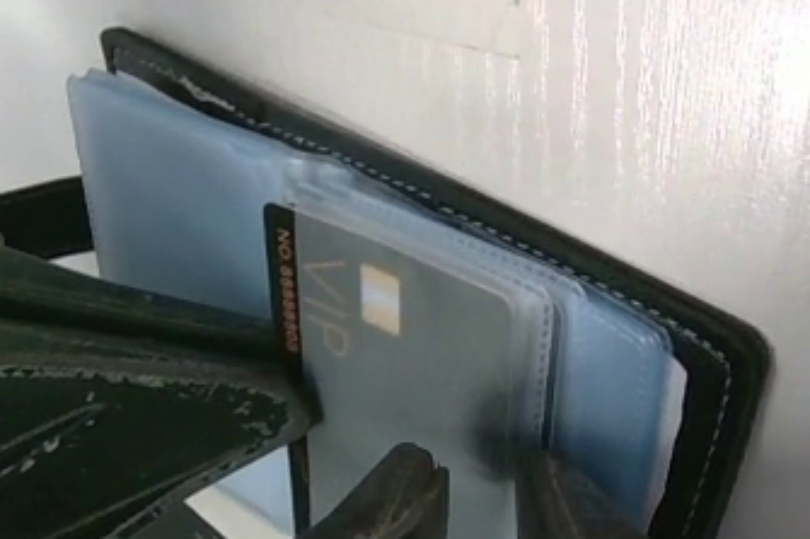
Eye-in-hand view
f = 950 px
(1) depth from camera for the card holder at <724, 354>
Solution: roughly 123 millimeters
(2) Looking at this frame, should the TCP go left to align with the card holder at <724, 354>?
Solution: no
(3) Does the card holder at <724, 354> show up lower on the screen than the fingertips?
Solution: no
